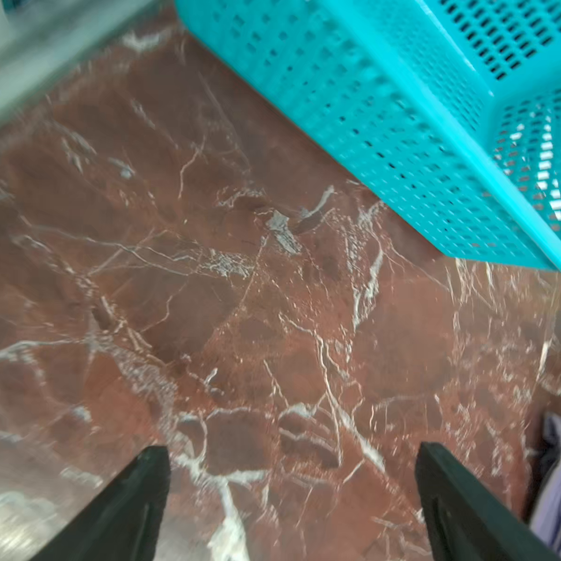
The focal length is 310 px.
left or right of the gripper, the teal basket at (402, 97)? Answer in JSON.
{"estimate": "right"}
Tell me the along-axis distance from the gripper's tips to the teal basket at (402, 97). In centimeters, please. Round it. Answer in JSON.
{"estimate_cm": 11}
